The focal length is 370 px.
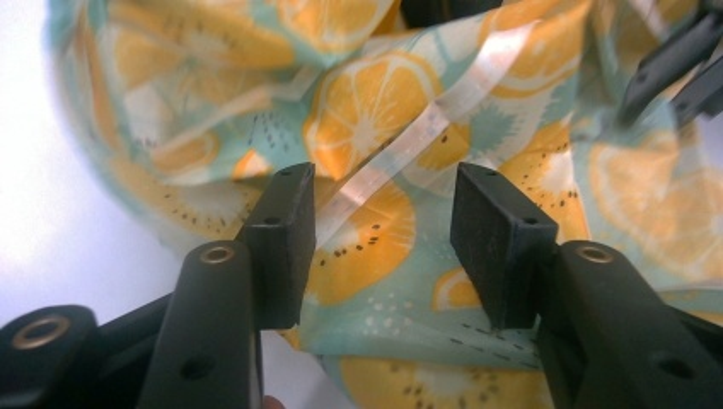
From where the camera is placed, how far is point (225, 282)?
0.066 meters

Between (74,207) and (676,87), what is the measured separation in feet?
0.736

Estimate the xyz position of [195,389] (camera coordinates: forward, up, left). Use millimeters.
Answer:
(46, -23, 21)

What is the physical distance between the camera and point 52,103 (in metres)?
0.142

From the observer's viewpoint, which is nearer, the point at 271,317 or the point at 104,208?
the point at 271,317

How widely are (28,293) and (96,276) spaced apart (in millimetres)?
19

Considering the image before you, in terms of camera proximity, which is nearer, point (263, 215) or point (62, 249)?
point (263, 215)

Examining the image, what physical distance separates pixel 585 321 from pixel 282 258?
58 millimetres

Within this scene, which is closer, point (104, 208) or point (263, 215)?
point (263, 215)

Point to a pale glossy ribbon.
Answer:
[418, 142]

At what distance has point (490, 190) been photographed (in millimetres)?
90

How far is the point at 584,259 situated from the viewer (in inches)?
2.82

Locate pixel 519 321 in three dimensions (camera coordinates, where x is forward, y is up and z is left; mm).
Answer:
(82, -26, -35)

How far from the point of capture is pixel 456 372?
3.21 inches

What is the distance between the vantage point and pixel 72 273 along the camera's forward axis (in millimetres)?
120

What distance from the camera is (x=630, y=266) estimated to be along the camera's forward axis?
0.070 m

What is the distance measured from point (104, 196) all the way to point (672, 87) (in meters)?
0.214

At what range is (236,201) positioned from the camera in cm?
11.6
